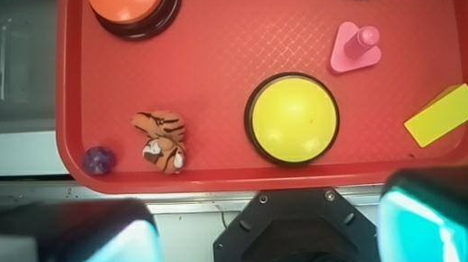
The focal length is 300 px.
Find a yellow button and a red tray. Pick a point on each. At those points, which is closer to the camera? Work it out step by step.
Yellow button: pixel (293, 117), depth: about 24.7 cm
Red tray: pixel (270, 24), depth: about 28.6 cm
Compare the depths: 24.7 < 28.6
Closer: yellow button
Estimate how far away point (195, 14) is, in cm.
28.4
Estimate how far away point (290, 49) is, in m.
0.286
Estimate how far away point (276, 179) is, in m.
0.269
